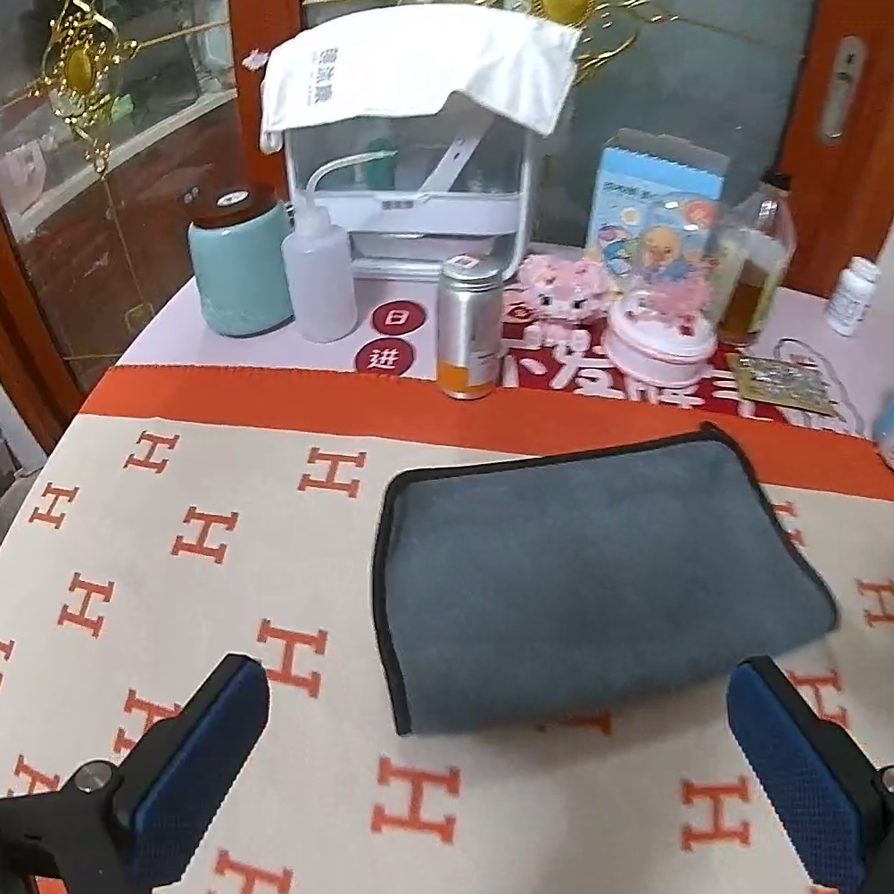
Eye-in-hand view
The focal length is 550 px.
If a marble started at the teal jar and rolled straight toward the right edge of the photo, would it cross the photo's centre line? yes
A puck slides from the teal jar horizontally toward the left border of the image. Will it go over the image's central vertical line? no
